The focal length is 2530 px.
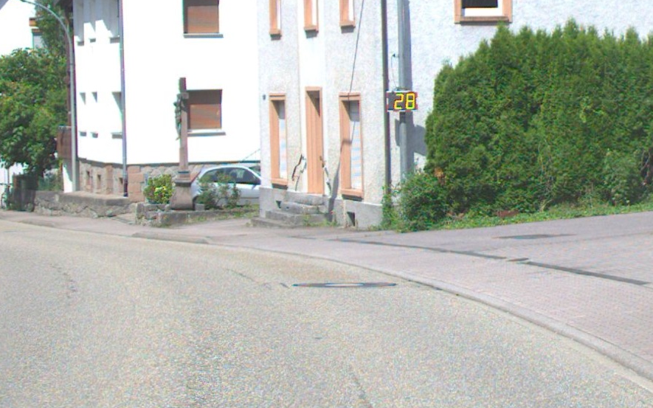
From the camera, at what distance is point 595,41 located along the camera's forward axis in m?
48.5

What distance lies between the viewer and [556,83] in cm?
4875

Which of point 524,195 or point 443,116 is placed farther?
point 443,116

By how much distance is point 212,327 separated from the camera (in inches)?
876

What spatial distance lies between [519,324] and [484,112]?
2542 cm

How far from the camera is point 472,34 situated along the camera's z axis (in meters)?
53.0

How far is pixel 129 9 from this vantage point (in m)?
79.8

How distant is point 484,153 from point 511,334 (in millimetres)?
26820

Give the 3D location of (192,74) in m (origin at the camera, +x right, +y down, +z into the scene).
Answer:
(-4.06, -3.92, 77.06)

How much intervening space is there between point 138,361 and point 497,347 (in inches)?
120

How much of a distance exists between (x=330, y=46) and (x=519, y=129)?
11.2m

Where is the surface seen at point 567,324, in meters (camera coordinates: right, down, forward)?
(2.15, 1.07, 22.47)

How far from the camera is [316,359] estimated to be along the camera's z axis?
742 inches

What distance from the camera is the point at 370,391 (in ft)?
53.6

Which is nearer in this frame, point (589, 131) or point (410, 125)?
point (589, 131)

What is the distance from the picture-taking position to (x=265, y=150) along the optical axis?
255ft

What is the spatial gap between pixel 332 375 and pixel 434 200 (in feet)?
103

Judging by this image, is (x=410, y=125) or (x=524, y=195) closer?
(x=524, y=195)

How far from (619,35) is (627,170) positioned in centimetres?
267

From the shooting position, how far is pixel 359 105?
184 ft

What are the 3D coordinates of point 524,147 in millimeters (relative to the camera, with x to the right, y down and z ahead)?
(3805, -1083, 48330)
